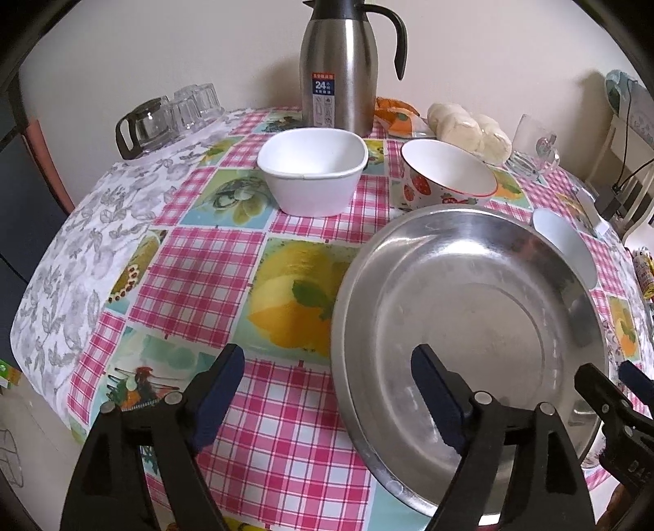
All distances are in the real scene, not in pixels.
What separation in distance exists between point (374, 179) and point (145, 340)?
0.319 m

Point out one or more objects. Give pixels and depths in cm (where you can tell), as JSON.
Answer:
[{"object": "strawberry-patterned bowl", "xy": [448, 176], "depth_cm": 27.5}, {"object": "pale blue bowl", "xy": [566, 245]}, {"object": "steel thermos jug", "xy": [339, 65], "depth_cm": 26.5}, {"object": "white square bowl", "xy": [313, 176], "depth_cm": 20.4}, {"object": "large steel plate", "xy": [470, 319], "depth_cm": 16.9}]

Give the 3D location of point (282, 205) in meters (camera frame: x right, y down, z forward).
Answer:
(-0.046, -0.080, 0.255)

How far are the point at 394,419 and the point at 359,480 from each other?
0.052 m

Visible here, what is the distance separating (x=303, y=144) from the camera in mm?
268

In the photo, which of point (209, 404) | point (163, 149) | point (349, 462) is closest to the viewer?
point (209, 404)

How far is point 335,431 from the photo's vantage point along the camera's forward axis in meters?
0.150

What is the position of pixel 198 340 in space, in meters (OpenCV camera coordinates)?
(-0.106, 0.049, 0.188)

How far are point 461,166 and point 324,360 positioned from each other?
0.275m

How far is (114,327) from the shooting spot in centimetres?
18.9

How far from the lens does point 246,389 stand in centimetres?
16.7

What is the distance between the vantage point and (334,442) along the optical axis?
0.477 ft

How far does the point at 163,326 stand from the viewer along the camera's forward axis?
19.3 centimetres

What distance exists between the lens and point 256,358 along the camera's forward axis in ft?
0.595

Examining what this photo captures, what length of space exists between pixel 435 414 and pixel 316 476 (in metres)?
0.107

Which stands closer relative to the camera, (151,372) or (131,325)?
(151,372)

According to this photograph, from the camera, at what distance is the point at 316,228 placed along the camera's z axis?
0.253 meters

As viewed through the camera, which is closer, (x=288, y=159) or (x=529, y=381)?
(x=529, y=381)
